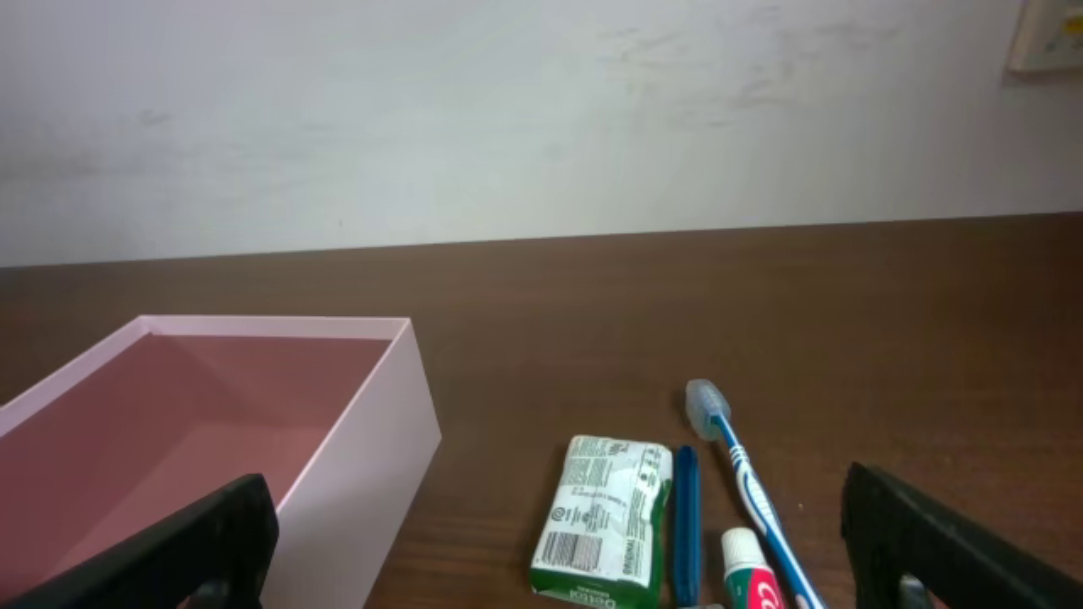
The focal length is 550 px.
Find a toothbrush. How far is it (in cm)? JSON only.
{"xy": [704, 405], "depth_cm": 32.8}
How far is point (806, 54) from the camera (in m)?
0.508
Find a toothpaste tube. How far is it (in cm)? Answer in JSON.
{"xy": [750, 576], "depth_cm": 22.9}
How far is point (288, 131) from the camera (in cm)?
60.6
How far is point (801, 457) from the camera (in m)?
0.312
